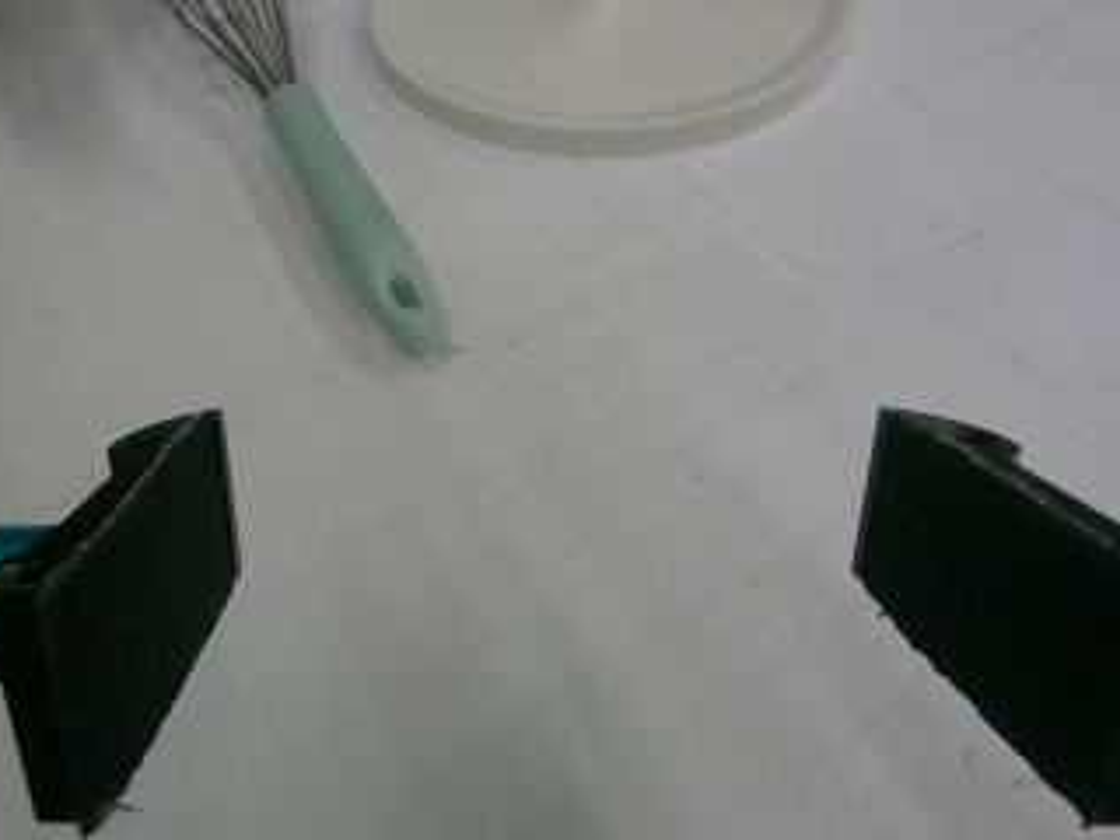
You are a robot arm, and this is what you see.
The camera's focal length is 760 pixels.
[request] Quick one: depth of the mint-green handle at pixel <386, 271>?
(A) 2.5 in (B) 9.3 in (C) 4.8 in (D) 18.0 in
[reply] B
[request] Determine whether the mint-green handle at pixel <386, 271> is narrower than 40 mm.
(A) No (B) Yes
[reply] B
